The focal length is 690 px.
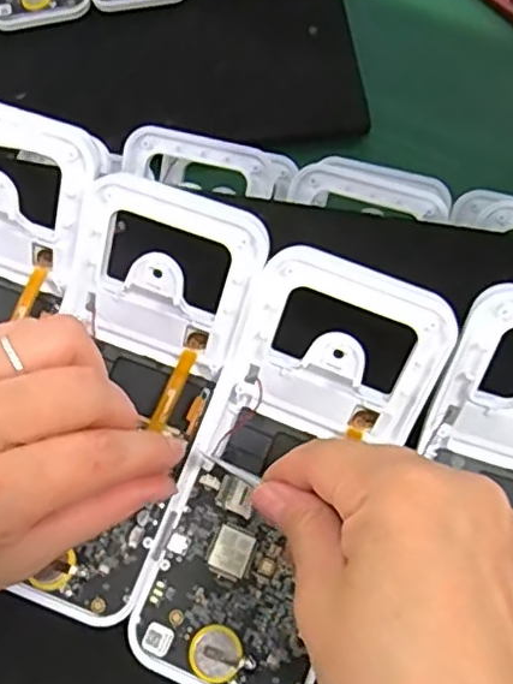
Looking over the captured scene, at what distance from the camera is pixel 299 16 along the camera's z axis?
18.93 inches

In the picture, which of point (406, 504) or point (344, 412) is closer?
point (406, 504)

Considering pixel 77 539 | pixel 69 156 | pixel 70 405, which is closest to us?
pixel 70 405

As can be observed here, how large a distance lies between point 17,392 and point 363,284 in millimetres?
133

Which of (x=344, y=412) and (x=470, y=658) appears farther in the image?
(x=344, y=412)

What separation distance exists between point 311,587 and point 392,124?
34.2 centimetres

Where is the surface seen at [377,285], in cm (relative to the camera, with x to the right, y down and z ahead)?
(4.6, -2.2, 26.4)

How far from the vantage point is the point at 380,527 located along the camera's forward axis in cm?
19.2

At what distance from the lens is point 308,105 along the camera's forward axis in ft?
1.51

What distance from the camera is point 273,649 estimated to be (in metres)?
0.26

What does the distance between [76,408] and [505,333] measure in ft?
0.53

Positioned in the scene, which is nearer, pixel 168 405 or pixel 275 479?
pixel 275 479

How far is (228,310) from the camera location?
0.28 meters

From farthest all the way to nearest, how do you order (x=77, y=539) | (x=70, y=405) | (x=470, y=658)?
(x=77, y=539)
(x=70, y=405)
(x=470, y=658)

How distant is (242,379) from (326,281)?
5.8 centimetres

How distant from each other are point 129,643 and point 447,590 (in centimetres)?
13.9

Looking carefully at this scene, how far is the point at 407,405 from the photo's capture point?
0.28 metres

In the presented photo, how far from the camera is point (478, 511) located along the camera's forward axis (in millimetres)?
196

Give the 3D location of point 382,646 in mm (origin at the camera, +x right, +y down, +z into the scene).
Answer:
(32, 77, 177)

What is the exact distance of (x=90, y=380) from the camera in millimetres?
221

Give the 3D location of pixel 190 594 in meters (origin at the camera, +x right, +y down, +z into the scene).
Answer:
(-0.026, 0.099, 0.268)

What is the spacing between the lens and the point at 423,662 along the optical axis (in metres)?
0.17

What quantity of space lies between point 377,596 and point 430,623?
15 millimetres
